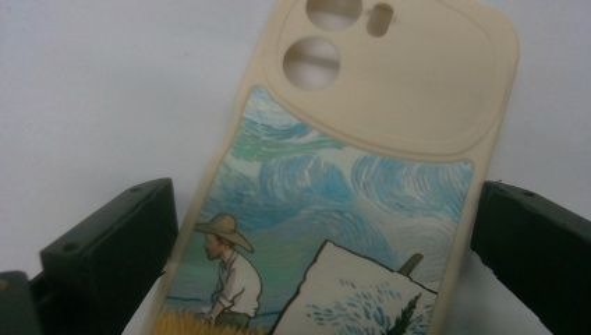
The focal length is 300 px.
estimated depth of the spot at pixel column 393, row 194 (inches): 3.4
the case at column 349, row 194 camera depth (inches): 3.4
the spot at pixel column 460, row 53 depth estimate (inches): 3.7
